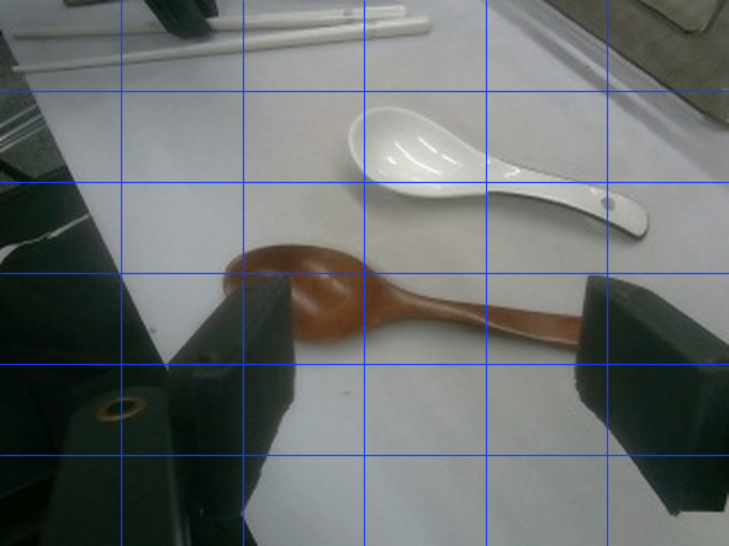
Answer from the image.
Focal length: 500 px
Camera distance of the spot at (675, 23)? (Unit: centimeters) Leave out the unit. 21
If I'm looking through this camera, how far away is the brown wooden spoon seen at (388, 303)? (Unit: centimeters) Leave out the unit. 20
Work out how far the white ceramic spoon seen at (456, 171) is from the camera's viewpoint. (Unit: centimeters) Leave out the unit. 22
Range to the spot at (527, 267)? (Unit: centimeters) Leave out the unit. 21
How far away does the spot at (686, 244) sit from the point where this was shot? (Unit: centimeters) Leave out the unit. 20
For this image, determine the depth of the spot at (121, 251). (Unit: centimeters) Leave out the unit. 24
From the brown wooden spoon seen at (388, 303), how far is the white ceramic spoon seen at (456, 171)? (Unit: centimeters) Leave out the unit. 7
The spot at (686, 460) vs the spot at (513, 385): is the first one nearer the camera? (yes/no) yes
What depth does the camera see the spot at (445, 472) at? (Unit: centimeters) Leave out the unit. 18
